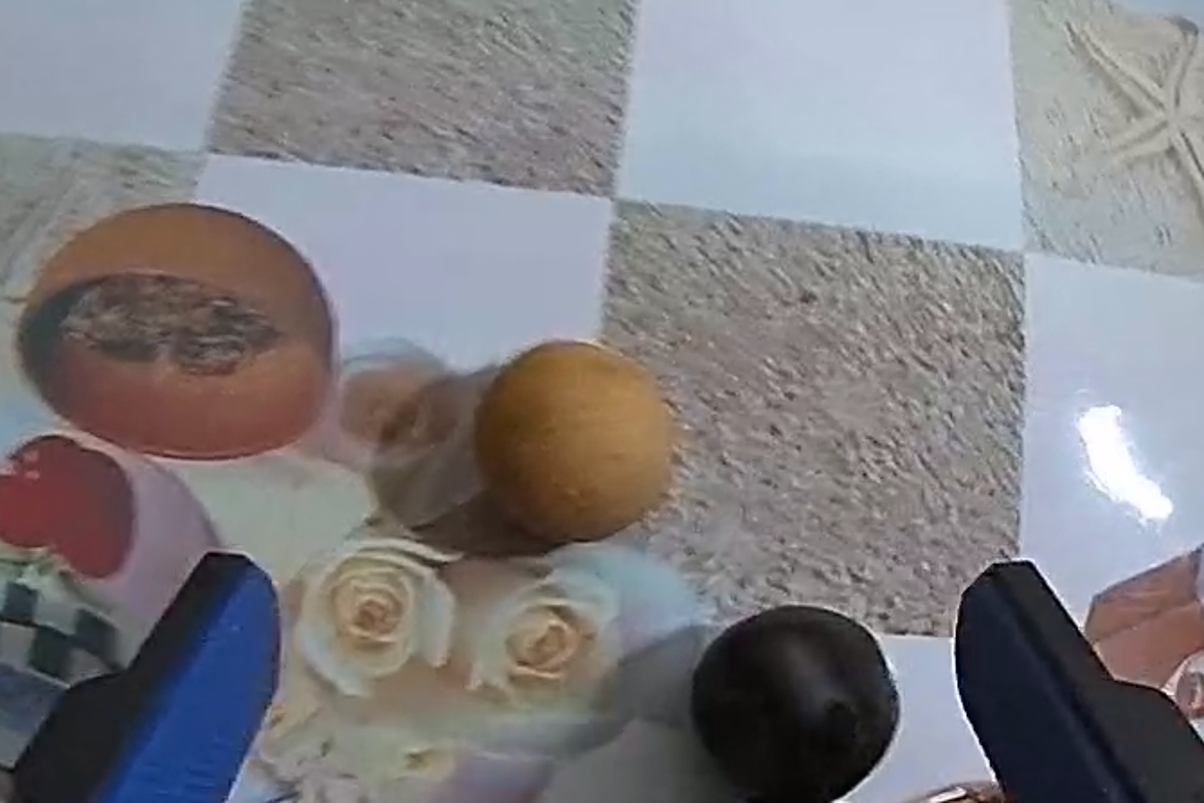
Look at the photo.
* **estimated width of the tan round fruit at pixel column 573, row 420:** 2.5 cm
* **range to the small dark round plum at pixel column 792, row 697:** 12.7 cm
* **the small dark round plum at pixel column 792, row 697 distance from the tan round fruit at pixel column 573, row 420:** 4.4 cm
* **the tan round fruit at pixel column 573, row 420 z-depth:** 13.7 cm
